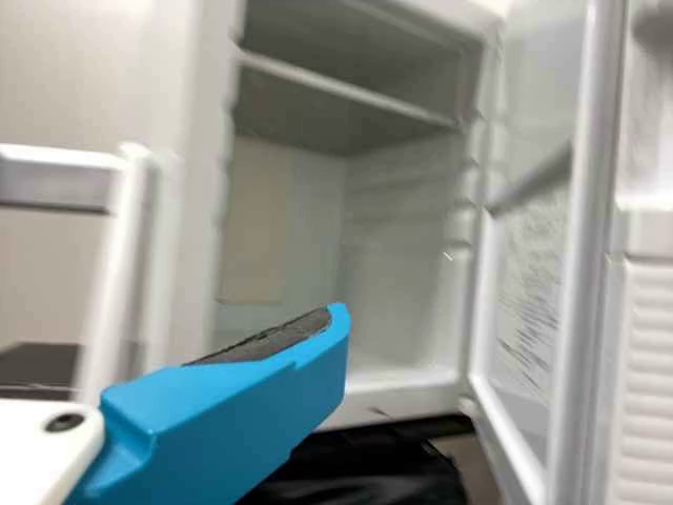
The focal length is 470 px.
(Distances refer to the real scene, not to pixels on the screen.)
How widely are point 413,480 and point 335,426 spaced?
0.092m

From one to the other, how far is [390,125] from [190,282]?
0.316m

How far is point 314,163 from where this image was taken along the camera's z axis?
0.683m

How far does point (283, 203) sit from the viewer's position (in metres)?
0.663

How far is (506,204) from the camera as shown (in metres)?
0.446

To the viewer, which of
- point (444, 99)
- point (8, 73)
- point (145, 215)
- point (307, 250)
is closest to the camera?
point (145, 215)

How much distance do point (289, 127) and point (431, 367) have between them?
33.0 cm

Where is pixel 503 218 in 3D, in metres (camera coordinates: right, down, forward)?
(0.159, -0.032, 0.452)

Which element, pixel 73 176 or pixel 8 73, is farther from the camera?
pixel 8 73

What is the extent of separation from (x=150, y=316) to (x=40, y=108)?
0.839 m

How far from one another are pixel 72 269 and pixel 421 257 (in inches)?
34.39

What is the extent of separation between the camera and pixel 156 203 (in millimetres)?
389

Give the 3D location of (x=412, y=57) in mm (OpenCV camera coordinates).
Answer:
(85, -216, 530)

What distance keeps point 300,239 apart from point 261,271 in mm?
72

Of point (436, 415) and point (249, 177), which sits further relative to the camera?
point (249, 177)

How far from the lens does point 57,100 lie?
98.6 cm

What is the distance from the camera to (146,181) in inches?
15.56

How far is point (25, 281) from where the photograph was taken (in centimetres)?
107.4

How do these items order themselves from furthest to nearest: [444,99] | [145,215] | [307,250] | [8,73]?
[8,73], [307,250], [444,99], [145,215]

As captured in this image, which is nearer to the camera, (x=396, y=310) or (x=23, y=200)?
(x=23, y=200)

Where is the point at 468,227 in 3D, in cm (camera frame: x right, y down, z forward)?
(14.1, -2.6, 50.5)

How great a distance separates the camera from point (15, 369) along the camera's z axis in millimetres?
703

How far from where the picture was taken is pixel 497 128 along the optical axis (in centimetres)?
48.3
